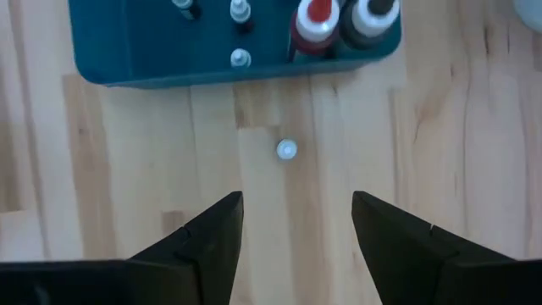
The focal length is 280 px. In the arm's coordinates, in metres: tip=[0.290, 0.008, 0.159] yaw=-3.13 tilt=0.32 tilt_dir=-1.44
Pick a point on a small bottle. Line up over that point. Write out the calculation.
Small bottle: pixel (369, 17)
Spot straight below the gripper: (289, 165)
Gap right in the image ≈ 0.050 m
Gap up in the image ≈ 0.104 m
Image right, in the arm's axes = (cos(yaw), sin(yaw)) = (cos(-3.13), sin(-3.13)) = (-1.000, -0.012)
Image up, in the arm's axes = (-sin(yaw), cos(yaw)) = (0.012, -1.000)
Move = gap right · image right + gap up · image up = 0.050 · (-1.000, -0.012) + 0.104 · (0.012, -1.000) = (-0.049, -0.105) m
Target = tip + move = (0.290, 0.008) + (-0.049, -0.105) = (0.241, -0.097) m
Length of the move = √((-0.049)² + (-0.105)²) = 0.116 m
Lined up to begin with (within 0.02 m)? 0.116 ≥ 0.02, so no
